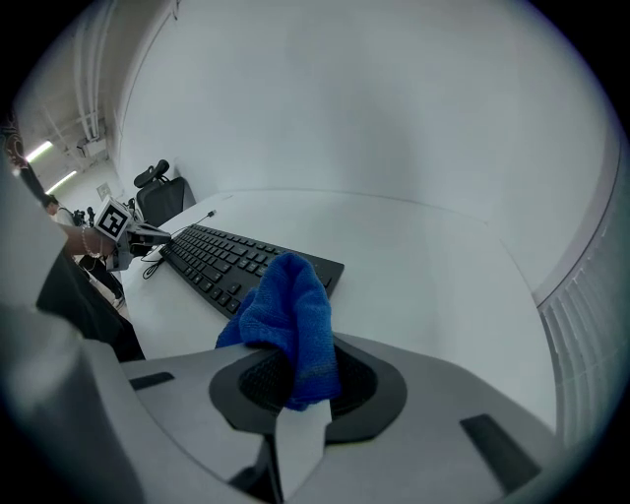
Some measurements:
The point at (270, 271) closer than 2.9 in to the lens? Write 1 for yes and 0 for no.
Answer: 0
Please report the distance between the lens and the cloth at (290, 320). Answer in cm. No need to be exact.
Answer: Roughly 9 cm
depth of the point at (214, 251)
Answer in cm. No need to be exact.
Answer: Roughly 25 cm
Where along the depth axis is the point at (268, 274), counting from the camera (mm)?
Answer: Roughly 104 mm
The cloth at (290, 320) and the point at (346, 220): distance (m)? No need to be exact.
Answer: Roughly 0.27 m
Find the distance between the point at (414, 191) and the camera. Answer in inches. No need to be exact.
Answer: Roughly 14 in
